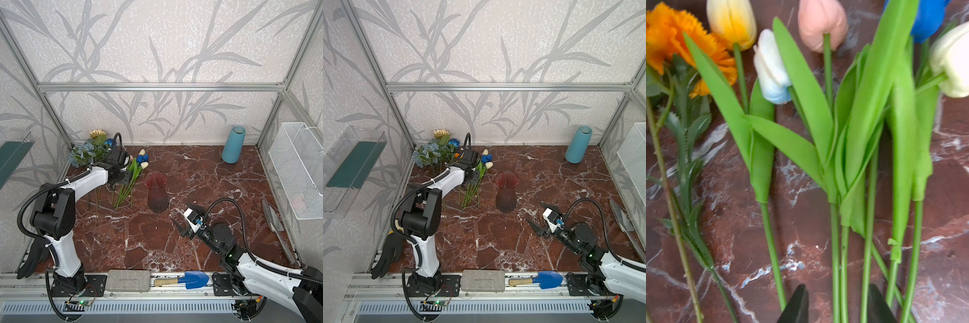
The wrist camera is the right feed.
the pale blue-white tulip at pixel (772,71) L/R ... left
the pink tulip at pixel (821,17) distance (gripper tips) ... 159 millimeters
L/R of the blue tulip at pixel (929,13) w.r.t. gripper ... right
viewer distance to the blue tulip at pixel (929,13) ... 130 millimeters
hand lateral shift for the tulips at pixel (867,117) ... right 18 millimeters
